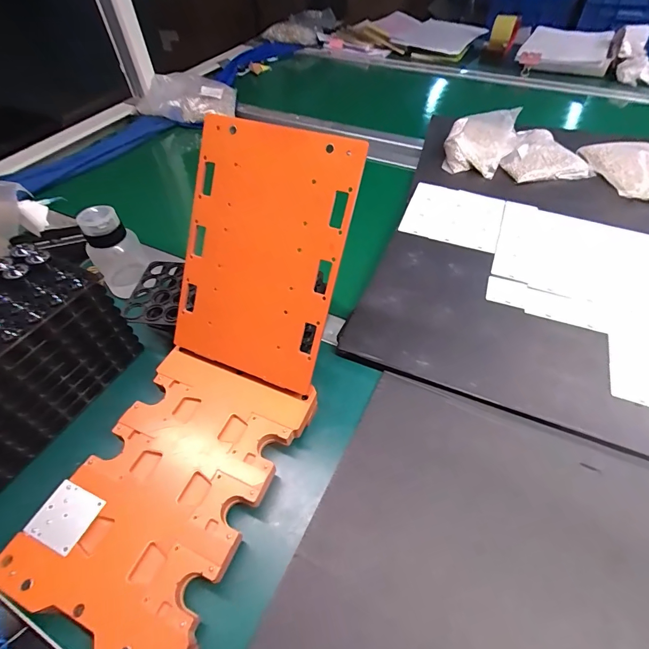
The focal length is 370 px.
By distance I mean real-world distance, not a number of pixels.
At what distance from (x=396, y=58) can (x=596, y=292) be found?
1.01m

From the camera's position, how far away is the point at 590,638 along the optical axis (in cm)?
27.5

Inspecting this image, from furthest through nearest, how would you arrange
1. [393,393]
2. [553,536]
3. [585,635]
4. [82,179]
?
[82,179] → [393,393] → [553,536] → [585,635]

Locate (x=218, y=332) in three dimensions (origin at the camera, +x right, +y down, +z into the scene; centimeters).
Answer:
(-11.0, 0.9, 38.5)

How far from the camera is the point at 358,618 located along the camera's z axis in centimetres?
28.7

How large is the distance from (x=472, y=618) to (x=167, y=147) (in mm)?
1012

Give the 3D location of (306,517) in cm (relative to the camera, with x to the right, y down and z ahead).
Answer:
(-1.7, 17.8, 34.2)

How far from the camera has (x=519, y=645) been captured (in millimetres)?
273

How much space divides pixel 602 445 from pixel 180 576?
397 millimetres

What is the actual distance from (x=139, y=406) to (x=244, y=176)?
9.78 inches

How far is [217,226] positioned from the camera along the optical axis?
0.36m

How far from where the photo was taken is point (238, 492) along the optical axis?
1.047 feet

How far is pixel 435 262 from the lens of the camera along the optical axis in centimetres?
51.9

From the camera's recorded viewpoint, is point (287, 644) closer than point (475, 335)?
Yes

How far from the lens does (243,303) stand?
0.37 meters

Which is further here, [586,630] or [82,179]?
[82,179]

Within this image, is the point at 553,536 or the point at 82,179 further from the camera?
the point at 82,179

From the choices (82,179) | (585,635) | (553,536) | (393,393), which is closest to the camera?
(585,635)

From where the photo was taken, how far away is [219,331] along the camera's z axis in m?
0.39

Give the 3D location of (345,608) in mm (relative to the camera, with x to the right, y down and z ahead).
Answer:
(16, 224, 292)

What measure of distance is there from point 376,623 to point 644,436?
0.31 metres

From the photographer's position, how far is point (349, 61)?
1.18 m

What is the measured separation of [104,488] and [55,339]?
0.476 feet
